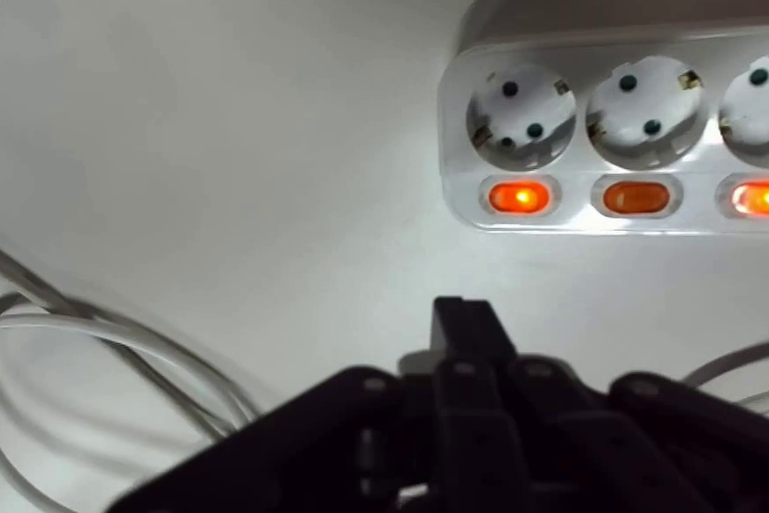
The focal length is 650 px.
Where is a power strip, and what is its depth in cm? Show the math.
Position in the image: (724, 131)
Edges: (675, 39), (675, 233)
Span in pixels = 233 - 39 = 194 px
Actual span ≈ 6.9 cm
Depth = focal length * actual span / span in pixels = 650 * 6.9 / 194 = 23.1 cm
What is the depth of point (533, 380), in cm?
12.4
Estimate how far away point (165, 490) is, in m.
0.091
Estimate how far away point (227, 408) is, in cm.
37.5
